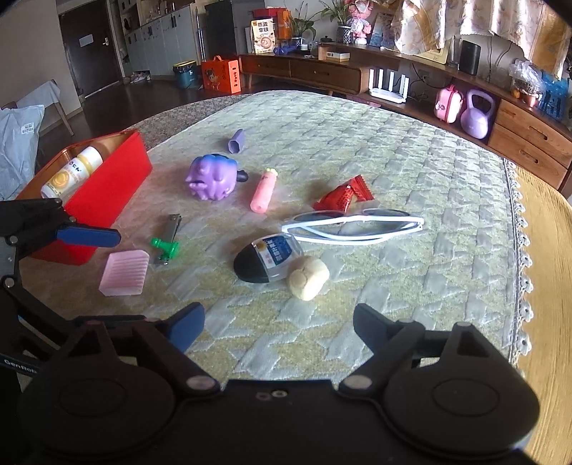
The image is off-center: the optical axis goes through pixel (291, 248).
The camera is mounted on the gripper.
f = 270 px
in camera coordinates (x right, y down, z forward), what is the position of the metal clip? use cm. (-10.0, 0.2, 21.7)
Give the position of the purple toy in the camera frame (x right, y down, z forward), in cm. (-6.5, -6.4, 24.2)
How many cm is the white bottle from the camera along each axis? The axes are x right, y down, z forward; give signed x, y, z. (-29.6, -10.5, 28.4)
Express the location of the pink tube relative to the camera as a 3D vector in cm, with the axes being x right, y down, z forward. (-1.7, -5.2, 25.8)
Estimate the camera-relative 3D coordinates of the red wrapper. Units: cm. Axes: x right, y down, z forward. (5.8, -4.6, 24.2)
